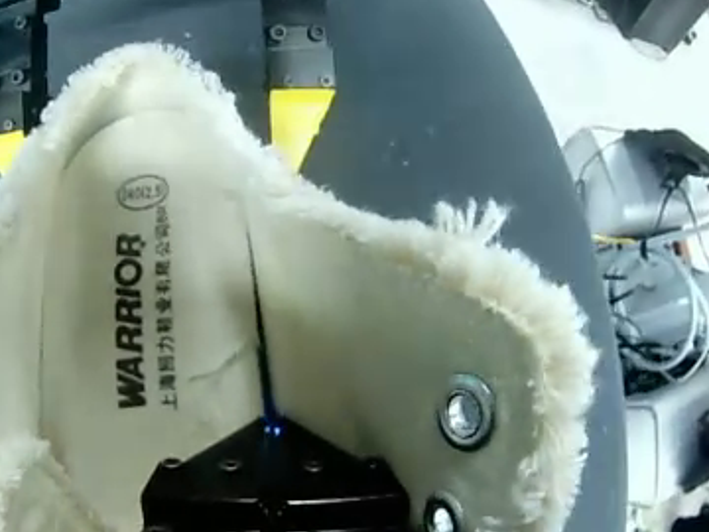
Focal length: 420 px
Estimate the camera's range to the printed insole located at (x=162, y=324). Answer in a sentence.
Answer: The printed insole located at (x=162, y=324) sits 10.8 cm from the camera.
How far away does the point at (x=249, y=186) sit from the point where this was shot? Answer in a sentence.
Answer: The camera is separated from the point at (x=249, y=186) by 9.5 cm.
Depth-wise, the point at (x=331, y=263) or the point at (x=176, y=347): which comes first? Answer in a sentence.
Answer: Comparing how far the point at (x=331, y=263) and the point at (x=176, y=347) are from the camera, the nearer is the point at (x=331, y=263).
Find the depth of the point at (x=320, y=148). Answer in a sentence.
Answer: From the viewpoint of this photo, the point at (x=320, y=148) is 15.7 cm away.
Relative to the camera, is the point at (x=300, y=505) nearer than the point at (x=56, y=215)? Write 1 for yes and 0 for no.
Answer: 1
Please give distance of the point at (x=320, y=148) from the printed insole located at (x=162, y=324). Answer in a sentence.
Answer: A straight line from the point at (x=320, y=148) to the printed insole located at (x=162, y=324) would be 8.9 cm long.
